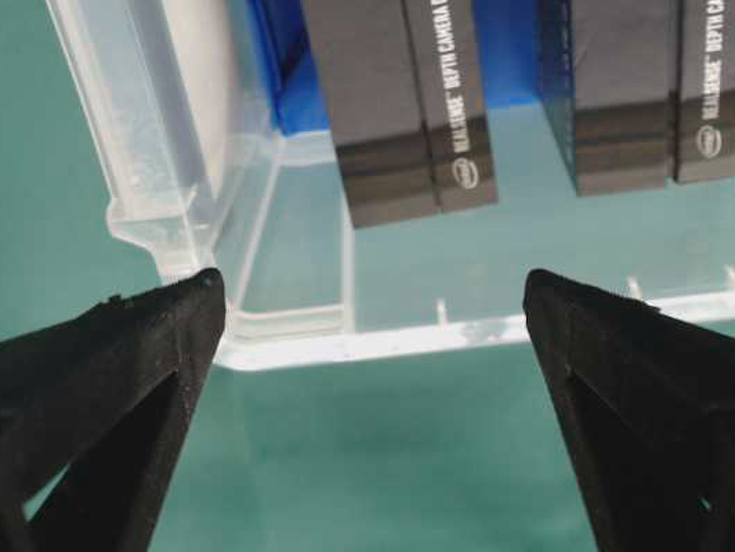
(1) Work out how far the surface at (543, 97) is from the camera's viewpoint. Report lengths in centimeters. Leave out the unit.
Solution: 36.7
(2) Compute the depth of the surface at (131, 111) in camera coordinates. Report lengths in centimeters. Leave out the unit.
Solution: 24.0
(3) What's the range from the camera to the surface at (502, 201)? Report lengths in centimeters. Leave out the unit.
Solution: 32.4
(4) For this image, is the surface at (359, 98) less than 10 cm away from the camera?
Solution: no
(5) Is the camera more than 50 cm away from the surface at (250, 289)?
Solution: no
